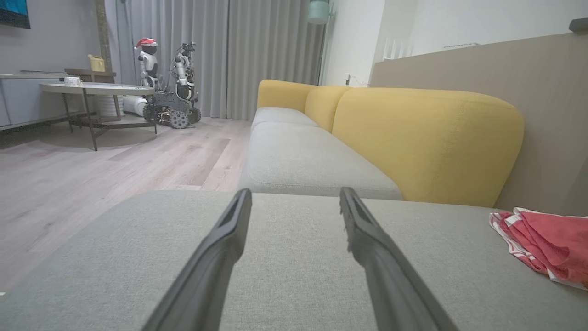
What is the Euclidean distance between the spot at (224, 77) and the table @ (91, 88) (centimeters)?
211.4 centimeters
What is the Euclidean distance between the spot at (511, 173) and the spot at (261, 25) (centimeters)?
351.4 centimeters
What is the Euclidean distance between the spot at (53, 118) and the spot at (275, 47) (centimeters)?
274.9 centimeters
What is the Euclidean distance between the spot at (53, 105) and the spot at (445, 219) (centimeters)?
274.9 centimeters
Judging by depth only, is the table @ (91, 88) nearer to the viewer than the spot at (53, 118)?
yes
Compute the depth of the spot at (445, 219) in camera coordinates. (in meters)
0.505 meters
